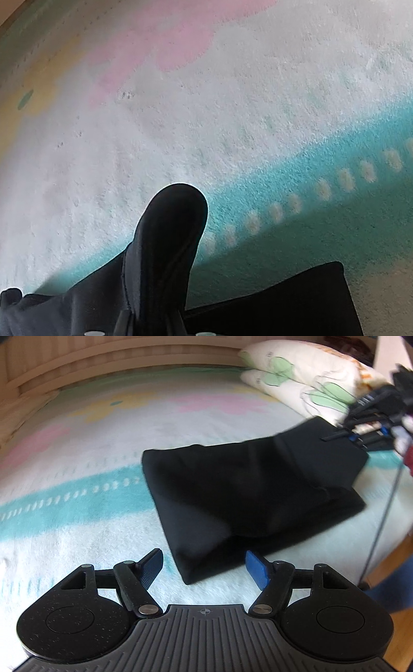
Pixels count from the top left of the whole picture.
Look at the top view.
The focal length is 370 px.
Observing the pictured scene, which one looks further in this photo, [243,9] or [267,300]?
[243,9]

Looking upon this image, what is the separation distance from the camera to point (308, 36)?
337 millimetres

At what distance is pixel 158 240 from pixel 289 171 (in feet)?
0.55

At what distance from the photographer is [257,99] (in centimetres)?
33.0

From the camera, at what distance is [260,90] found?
333 millimetres

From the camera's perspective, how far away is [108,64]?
533 millimetres

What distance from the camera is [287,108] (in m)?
0.31

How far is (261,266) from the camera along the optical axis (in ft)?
0.80

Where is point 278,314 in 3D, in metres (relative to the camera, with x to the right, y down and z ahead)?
(0.044, 0.083, 0.200)

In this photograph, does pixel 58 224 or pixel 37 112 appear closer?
pixel 58 224

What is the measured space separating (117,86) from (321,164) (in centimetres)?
31.6

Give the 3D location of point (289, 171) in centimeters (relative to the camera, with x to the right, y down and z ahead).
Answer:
(6.2, 0.2, 27.3)

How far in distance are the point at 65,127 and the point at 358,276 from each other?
441mm

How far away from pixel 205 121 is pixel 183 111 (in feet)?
0.12

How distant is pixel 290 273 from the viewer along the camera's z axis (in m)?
0.23

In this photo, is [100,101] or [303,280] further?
[100,101]

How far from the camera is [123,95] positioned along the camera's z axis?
0.46m

